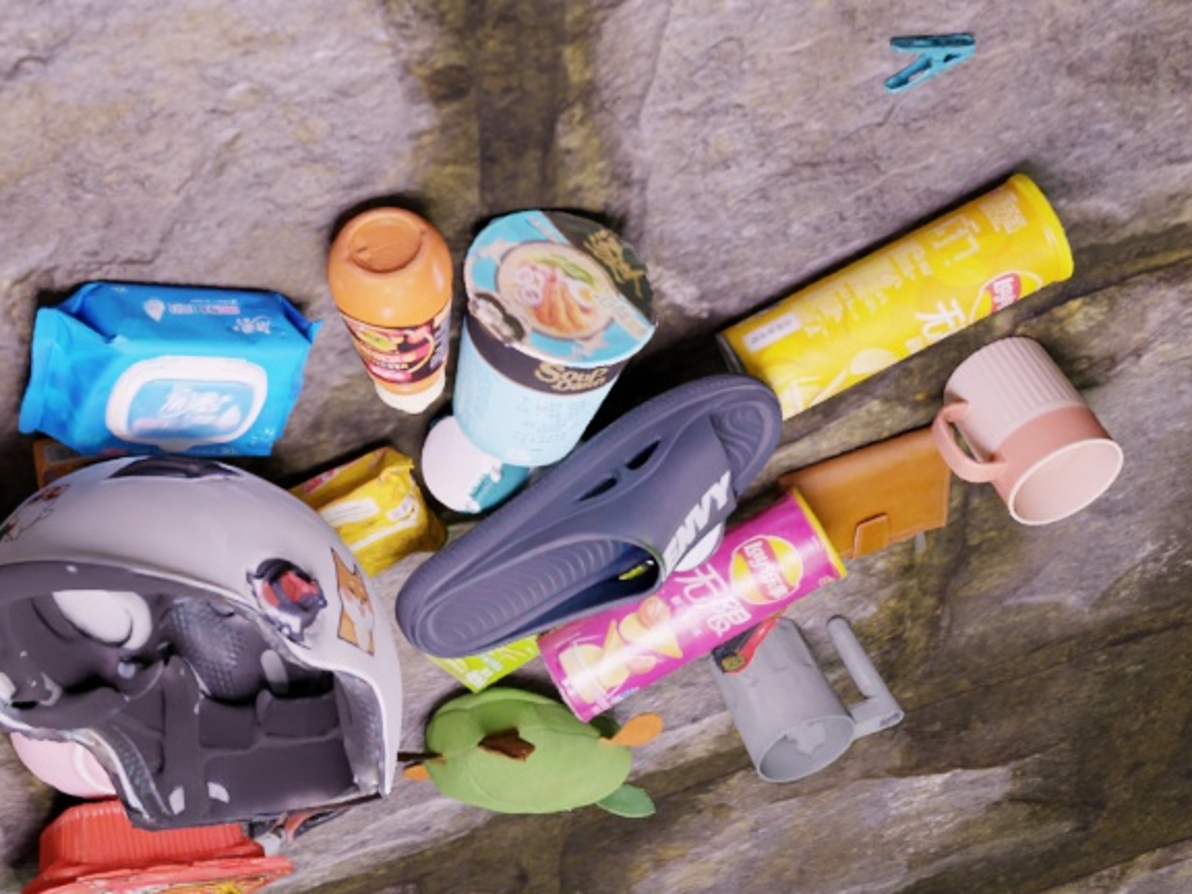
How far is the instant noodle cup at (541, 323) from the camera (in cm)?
108.1
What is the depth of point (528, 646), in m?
1.321
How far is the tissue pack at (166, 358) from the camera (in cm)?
102.5
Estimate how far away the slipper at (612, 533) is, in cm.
114.3
